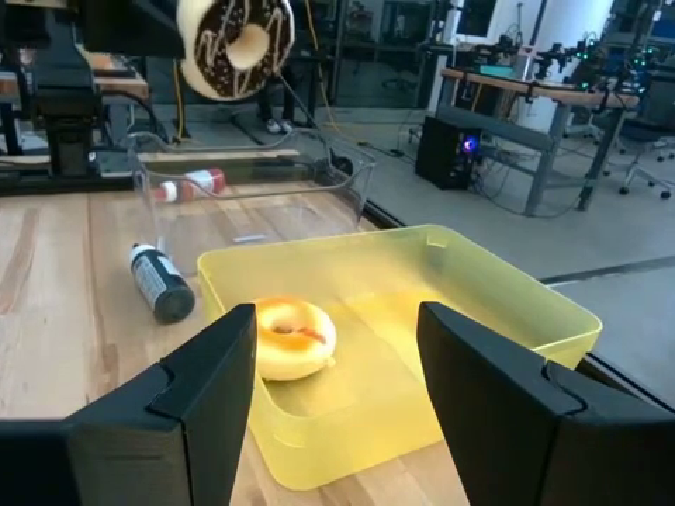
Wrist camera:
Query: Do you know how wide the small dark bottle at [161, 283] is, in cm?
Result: 3.4
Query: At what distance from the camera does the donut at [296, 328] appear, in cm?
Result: 35.7
